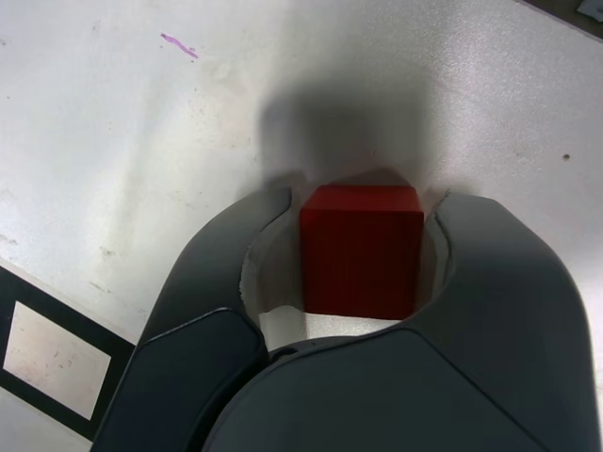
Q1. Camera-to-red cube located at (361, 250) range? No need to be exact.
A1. Around 5 inches

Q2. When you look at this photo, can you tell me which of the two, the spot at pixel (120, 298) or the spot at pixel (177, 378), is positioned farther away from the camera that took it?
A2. The spot at pixel (120, 298)

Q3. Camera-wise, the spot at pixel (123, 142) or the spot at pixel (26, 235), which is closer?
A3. The spot at pixel (123, 142)

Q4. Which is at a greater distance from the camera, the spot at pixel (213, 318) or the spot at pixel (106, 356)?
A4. The spot at pixel (106, 356)

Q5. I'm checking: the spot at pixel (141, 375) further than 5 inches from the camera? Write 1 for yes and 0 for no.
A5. 0

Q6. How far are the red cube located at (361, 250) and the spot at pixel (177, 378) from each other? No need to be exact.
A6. Around 3 inches

